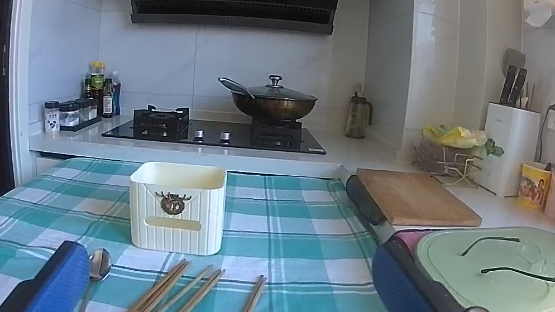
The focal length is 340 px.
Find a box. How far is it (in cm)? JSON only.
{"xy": [177, 204], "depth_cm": 54.2}
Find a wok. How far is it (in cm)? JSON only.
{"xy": [273, 101], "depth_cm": 112.2}
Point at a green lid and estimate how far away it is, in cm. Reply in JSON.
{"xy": [484, 267], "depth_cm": 37.6}
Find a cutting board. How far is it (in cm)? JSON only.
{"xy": [410, 199], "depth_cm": 64.7}
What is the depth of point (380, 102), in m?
1.245
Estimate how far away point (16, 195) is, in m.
0.707
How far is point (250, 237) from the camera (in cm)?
64.0
